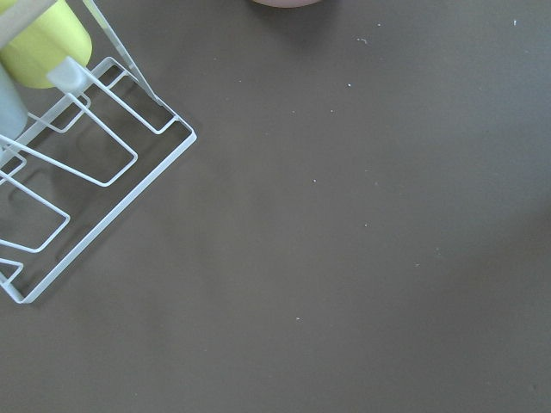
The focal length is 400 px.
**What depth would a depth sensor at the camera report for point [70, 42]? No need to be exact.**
0.32 m

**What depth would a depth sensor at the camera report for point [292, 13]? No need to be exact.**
0.44 m

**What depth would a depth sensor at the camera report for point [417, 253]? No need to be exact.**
0.38 m

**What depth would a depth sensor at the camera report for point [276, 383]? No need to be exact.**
0.36 m

